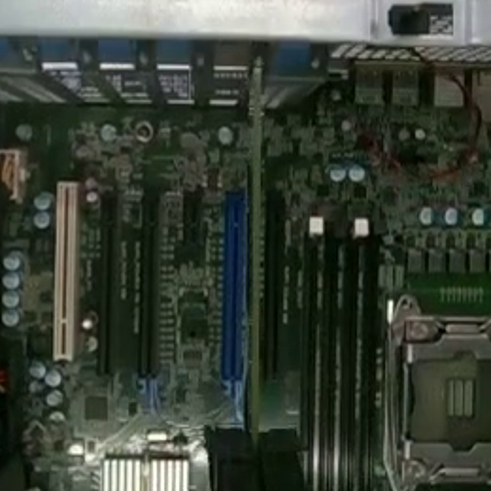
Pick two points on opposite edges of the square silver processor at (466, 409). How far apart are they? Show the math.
True size ≈ 8.2 cm
Opposite edges: (466, 318), (466, 482)
Size in the image = 482 - 318 = 164 px
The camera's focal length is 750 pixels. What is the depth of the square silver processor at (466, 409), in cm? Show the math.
Depth = focal length × true size / size in the image = 750 × 8.2 / 164 = 37.5 cm
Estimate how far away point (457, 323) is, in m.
0.370
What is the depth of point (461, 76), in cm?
34.8
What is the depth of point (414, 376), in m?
0.371
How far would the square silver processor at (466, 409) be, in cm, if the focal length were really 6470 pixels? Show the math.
Depth = focal length × true size / size in the image = 6470 × 8.2 / 164 = 323.5 cm
